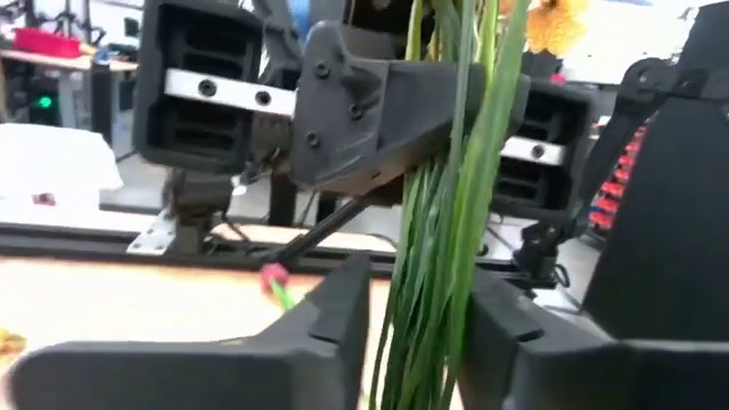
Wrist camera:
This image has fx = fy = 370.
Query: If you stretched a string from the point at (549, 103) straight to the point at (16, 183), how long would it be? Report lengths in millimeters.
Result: 2467 millimeters
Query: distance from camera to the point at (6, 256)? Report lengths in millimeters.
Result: 501 millimeters
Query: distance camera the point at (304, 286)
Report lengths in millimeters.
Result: 565 millimeters
